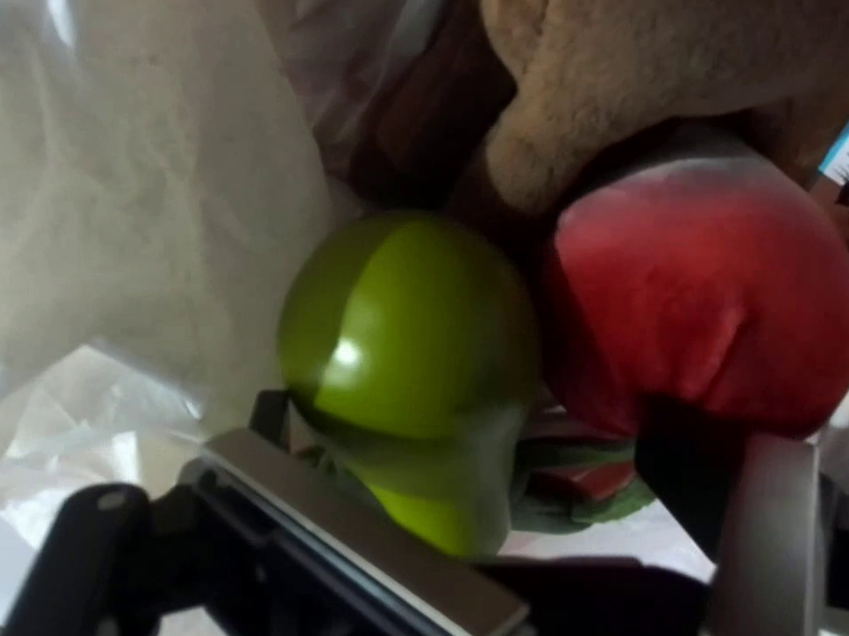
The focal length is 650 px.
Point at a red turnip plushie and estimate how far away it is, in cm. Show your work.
Location: (713, 283)
Edge pixels: (708, 160), (708, 414)
Size in pixels = 414 − 160 = 254 px
Real size ≈ 5.3 cm
Distance from the camera = focal length × real size / size in pixels = 650 × 5.3 / 254 = 13.6 cm
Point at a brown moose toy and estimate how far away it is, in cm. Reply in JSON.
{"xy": [624, 79], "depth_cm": 12.4}
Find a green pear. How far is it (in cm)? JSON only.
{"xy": [407, 327], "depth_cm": 13.0}
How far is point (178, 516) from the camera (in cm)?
10.7
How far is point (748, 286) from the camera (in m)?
0.124
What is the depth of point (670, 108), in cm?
13.0
